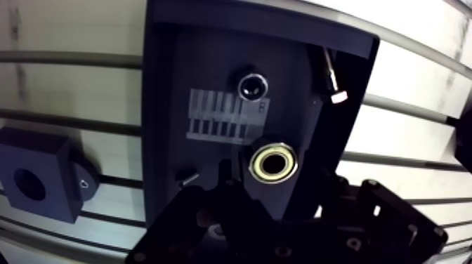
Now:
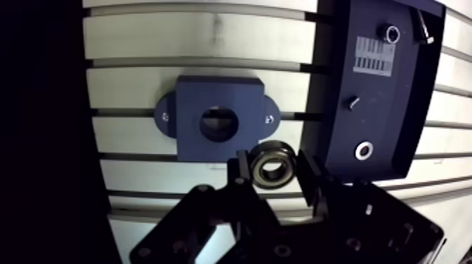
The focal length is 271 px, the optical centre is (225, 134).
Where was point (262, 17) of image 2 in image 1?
[61, 66]
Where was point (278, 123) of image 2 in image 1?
[97, 188]
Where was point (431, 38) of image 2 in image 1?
[342, 94]
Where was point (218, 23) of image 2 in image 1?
[22, 75]
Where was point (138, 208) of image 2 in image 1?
[11, 229]
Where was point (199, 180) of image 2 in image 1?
[47, 220]
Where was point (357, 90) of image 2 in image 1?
[198, 162]
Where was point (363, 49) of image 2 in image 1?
[203, 108]
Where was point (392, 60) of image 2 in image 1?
[264, 122]
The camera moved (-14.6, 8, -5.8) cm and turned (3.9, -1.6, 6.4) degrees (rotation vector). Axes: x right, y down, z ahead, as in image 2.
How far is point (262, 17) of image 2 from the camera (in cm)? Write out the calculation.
Match in image 1: (61, 66)
Lens distortion: too large to triangulate
Estimated depth ≈ 22.1 cm
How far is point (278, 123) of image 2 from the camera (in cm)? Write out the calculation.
Match in image 1: (97, 188)
Lens distortion: too large to triangulate
Estimated depth ≈ 25.7 cm
